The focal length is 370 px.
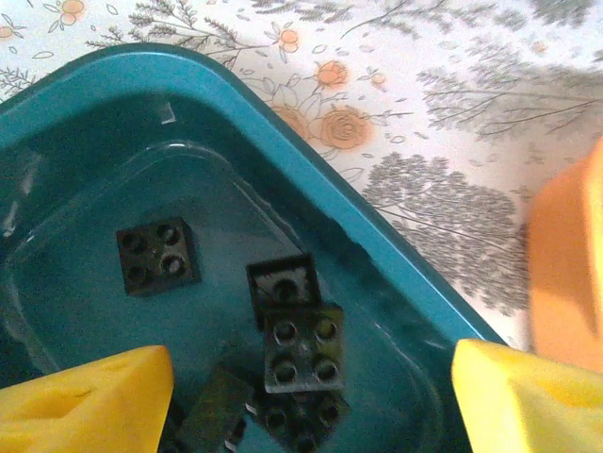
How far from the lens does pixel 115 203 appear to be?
19.7 centimetres

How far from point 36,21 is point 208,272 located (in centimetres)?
19.6

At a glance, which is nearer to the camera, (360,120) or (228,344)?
(228,344)

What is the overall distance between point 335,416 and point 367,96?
180mm

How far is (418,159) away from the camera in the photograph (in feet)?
0.723

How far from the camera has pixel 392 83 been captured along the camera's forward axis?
23.3cm

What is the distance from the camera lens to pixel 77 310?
182mm

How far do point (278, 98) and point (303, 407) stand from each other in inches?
6.73

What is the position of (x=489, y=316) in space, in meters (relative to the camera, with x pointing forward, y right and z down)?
(0.198, 0.101, 0.049)

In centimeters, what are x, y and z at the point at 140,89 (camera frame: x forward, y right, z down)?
(16.6, -7.5, -6.3)

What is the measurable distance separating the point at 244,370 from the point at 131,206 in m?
0.105

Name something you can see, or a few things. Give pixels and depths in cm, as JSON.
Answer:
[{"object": "teal tray", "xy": [358, 227], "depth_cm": 14.8}]

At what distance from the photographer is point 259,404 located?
158 millimetres

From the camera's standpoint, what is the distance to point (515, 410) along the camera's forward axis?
66mm

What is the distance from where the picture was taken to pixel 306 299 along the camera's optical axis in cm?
17.1

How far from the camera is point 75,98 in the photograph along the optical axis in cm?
15.5

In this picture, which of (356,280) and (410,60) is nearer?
(356,280)

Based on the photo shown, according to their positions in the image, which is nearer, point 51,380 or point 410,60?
point 51,380
